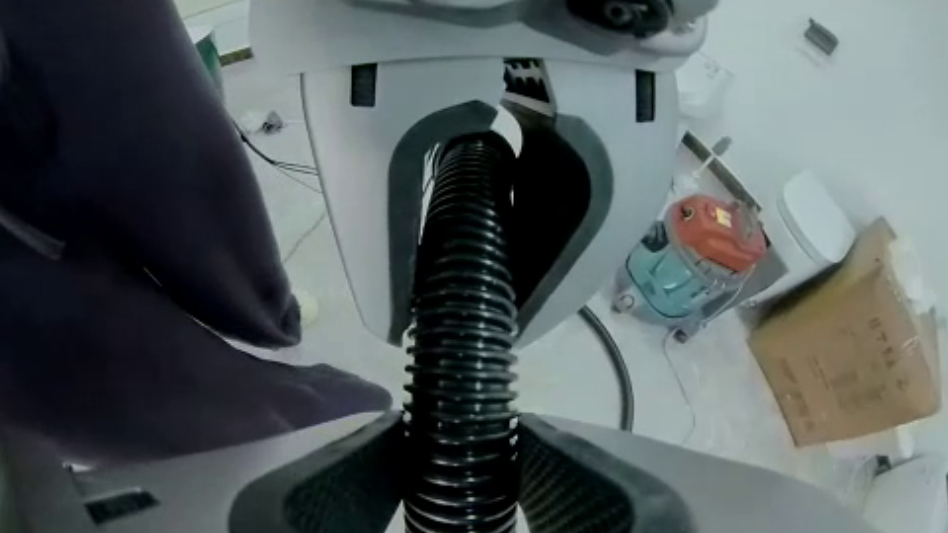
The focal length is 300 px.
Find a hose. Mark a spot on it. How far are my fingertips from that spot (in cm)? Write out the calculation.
Where the fingertips would meet: pixel (440, 403), depth ≈ 10.7 cm
Hose: pixel (461, 411), depth ≈ 8.0 cm
Ahead = object depth - fingertip depth = 8.0 - 10.7 = -2.7 cm
Right of the fingertips ≈ 0.8 cm
Down from the fingertips ≈ -1.1 cm
Total distance = sqrt(ahead^2 + right^2 + down^2) = sqrt((-2.7)^2 + 0.8^2 + (-1.1)^2) = 3.0 cm
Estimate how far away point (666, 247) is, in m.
0.782
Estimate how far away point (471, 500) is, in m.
0.071
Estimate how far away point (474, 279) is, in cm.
9.0
